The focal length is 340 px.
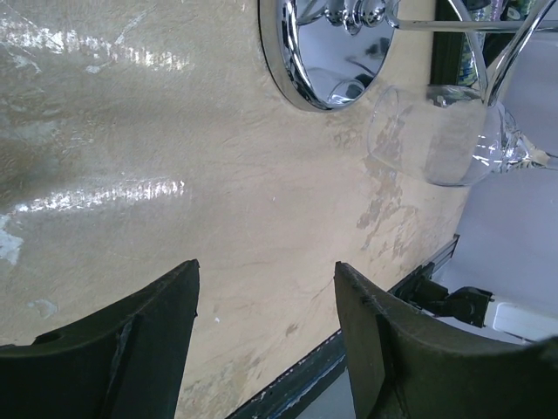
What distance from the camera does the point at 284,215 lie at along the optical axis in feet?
1.004

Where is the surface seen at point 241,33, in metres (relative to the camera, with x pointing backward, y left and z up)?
(-0.206, 0.027, 0.109)

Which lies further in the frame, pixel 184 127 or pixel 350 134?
pixel 350 134

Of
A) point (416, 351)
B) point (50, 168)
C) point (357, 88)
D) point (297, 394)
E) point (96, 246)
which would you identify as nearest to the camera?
point (416, 351)

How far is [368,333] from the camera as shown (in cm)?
9.4

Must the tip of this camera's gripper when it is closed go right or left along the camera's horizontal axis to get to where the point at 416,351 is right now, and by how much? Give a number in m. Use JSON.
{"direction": "right", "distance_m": 0.032}

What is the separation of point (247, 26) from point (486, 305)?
0.669 meters

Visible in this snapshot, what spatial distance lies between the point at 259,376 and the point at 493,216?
77.5 centimetres

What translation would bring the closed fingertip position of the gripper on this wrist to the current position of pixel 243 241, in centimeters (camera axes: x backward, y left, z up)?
(-12.9, 2.5, 0.1)

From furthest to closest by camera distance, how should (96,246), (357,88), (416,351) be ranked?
(357,88)
(96,246)
(416,351)

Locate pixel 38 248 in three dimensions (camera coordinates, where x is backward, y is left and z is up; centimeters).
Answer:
(-16.4, 12.0, -1.8)

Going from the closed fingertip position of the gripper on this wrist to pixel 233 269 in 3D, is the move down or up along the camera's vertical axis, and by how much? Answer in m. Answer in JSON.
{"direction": "down", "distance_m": 0.022}

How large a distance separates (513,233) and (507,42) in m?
0.528

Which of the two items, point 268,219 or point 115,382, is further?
point 268,219

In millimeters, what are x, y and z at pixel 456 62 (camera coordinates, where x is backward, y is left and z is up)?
(-403, -206, 179)

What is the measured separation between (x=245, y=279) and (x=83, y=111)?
0.185m

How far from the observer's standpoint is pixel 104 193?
178mm

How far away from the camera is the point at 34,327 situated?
17.5cm

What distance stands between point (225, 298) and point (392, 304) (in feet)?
0.696

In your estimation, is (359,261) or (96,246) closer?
(96,246)

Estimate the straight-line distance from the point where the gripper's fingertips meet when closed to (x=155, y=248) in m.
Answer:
0.100

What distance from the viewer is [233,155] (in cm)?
23.6

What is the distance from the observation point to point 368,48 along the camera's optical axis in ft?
0.901

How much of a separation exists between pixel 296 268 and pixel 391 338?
11.12 inches

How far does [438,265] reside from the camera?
888 mm

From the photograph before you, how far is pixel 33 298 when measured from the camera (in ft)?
0.558

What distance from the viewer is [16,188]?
14.8cm
